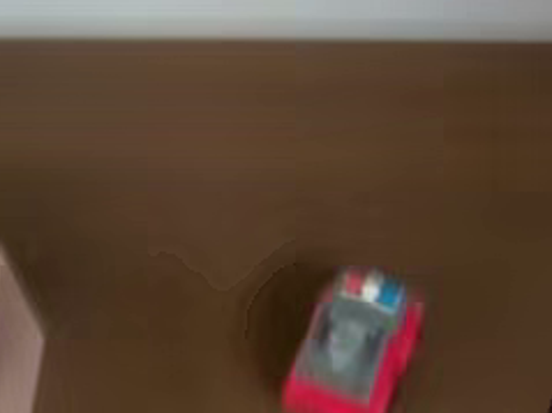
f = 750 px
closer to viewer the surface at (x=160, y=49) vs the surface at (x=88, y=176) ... surface at (x=88, y=176)
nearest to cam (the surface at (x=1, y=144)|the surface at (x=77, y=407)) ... surface at (x=77, y=407)
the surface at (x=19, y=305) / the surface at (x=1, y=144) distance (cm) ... 19.8
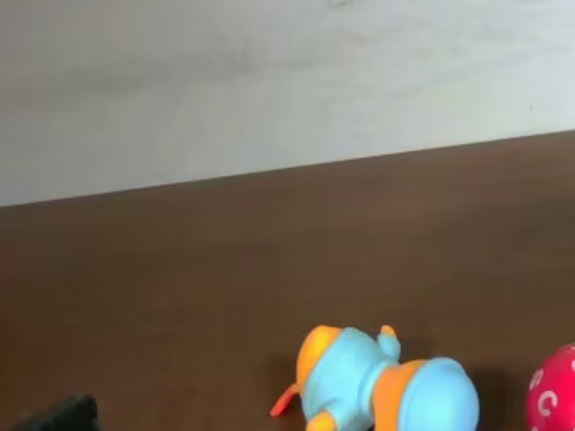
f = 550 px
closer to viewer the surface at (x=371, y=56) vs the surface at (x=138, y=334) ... surface at (x=138, y=334)
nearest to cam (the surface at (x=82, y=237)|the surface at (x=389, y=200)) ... surface at (x=389, y=200)
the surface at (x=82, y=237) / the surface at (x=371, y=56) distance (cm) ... 35.4
